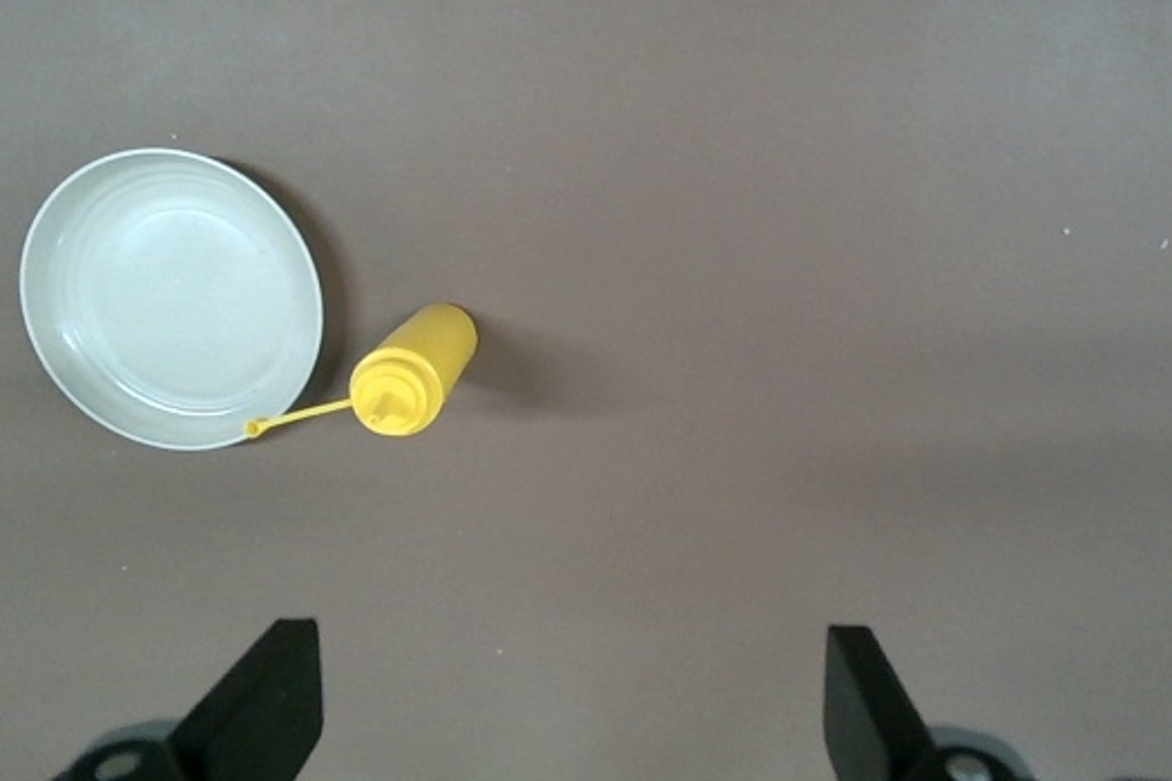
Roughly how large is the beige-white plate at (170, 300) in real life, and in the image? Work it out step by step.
Physical size ≈ 18.8 cm
Edge pixels: (85, 168), (249, 418)
Apparent size = sqrt((249 - 85)^2 + (418 - 168)^2) = 299 px
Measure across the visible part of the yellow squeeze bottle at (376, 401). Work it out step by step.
Physical size ≈ 4.1 cm
Edge pixels: (355, 369), (399, 436)
Apparent size = sqrt((399 - 355)^2 + (436 - 369)^2) = 80 px
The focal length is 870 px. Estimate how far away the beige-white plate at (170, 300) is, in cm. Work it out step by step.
Distance = focal length * physical size / apparent size = 870 * 18.8 / 299 = 54.7 cm
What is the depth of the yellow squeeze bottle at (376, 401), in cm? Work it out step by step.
Distance = focal length * physical size / apparent size = 870 * 4.1 / 80 = 44.6 cm
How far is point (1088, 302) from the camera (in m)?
0.565
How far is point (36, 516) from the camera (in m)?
0.614
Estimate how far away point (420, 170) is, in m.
0.557
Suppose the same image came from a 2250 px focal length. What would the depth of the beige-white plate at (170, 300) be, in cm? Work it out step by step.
Distance = focal length * physical size / apparent size = 2250 * 18.8 / 299 = 141.5 cm
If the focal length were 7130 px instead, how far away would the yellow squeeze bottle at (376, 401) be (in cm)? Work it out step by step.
Distance = focal length * physical size / apparent size = 7130 * 4.1 / 80 = 365.4 cm
